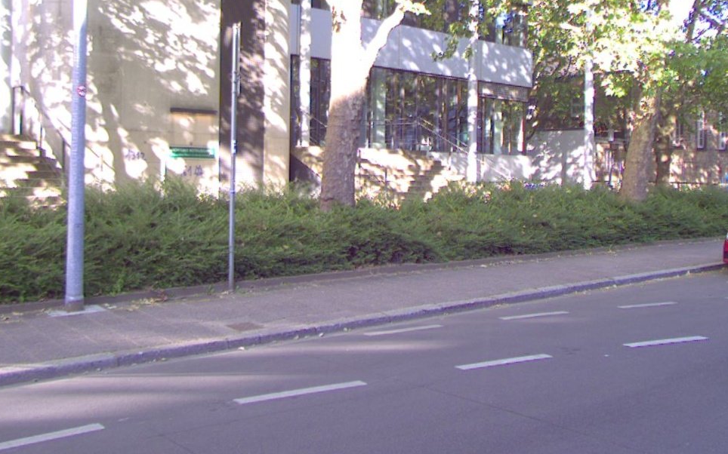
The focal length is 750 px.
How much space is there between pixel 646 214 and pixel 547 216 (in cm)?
346

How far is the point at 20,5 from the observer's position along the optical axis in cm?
1653

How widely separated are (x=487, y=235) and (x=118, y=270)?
21.4ft

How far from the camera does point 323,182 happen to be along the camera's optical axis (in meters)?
11.4

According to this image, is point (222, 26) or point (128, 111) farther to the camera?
point (222, 26)

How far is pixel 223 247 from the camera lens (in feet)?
31.5

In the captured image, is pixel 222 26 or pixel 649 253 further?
pixel 222 26

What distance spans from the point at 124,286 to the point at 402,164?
14.4 meters

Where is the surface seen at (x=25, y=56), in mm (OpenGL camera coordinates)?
(-7640, 3679, -16409)

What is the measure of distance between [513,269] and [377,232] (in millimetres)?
2332

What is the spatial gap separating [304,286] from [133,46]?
9496mm

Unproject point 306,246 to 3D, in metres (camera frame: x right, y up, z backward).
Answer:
(-0.81, -0.26, -10.40)

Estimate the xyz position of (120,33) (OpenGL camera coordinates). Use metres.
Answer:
(-5.49, 4.18, -16.41)

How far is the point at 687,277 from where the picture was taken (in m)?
12.4

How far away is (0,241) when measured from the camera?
8.13 m

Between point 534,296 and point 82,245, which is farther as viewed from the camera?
point 534,296

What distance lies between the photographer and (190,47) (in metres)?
17.6

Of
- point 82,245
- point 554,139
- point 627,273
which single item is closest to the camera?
point 82,245

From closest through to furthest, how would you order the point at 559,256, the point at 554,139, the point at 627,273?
the point at 627,273
the point at 559,256
the point at 554,139

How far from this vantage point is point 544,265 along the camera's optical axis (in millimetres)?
12658

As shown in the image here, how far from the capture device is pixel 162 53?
17.1 m

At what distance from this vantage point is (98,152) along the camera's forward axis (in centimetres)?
1636

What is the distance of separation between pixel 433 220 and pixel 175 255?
5.28 m
